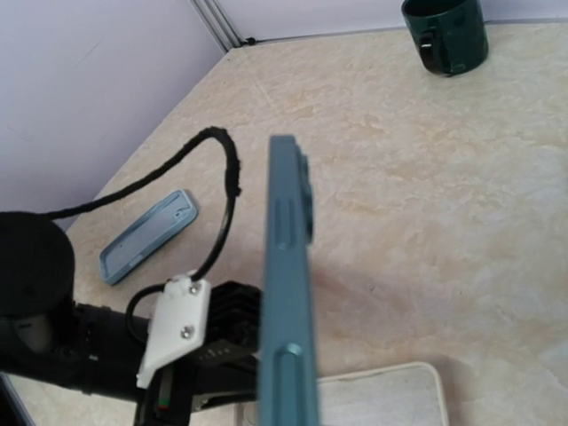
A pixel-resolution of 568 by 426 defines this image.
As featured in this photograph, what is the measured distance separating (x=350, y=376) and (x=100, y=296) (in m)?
0.366

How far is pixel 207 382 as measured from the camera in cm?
26.7

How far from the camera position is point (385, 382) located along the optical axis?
296 millimetres

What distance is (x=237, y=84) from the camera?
0.765 m

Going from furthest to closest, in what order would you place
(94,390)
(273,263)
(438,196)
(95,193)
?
(95,193), (438,196), (94,390), (273,263)

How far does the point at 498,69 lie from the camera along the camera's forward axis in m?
0.473

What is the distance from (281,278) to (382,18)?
2.265ft

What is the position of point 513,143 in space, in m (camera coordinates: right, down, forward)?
(0.221, -0.066, 0.396)

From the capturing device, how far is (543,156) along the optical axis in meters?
0.370

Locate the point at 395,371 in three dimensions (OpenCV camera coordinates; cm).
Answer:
(7.9, 10.9, 29.7)

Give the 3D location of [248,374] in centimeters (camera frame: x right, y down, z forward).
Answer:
(-2.1, 10.7, 29.0)

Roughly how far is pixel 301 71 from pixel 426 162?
1.058ft

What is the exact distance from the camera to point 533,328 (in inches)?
11.17

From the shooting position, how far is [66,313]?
8.58 inches

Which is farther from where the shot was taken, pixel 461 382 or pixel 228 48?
pixel 228 48

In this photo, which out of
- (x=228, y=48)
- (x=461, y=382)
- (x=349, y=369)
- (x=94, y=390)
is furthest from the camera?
(x=228, y=48)

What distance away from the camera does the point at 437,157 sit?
43.2cm

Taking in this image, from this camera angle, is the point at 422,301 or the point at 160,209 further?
the point at 160,209

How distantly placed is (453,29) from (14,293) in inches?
18.59

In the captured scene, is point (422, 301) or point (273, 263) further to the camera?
point (422, 301)

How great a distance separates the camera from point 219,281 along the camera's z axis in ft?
1.528

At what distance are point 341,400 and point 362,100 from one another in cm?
37.7

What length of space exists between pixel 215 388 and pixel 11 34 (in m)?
0.667
